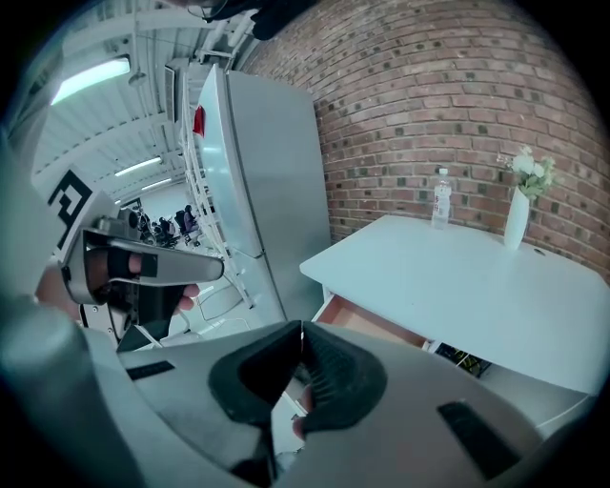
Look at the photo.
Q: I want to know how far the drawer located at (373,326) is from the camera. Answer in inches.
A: 15
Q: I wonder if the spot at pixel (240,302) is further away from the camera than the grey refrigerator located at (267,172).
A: Yes.
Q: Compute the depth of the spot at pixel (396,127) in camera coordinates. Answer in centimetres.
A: 46
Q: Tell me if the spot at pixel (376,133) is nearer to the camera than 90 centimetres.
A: Yes.
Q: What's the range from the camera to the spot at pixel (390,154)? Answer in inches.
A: 21
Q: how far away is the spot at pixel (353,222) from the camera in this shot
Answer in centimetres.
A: 85
